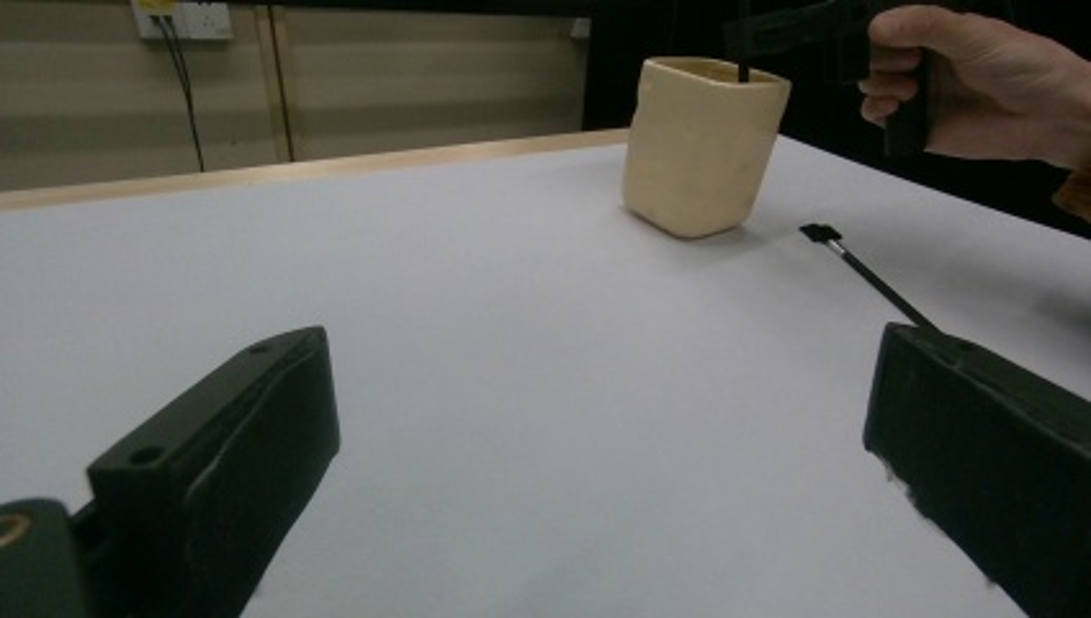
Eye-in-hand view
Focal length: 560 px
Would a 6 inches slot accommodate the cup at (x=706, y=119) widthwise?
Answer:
yes
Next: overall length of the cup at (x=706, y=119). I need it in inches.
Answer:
5.5 inches
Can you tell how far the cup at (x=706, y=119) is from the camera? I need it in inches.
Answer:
14.0 inches
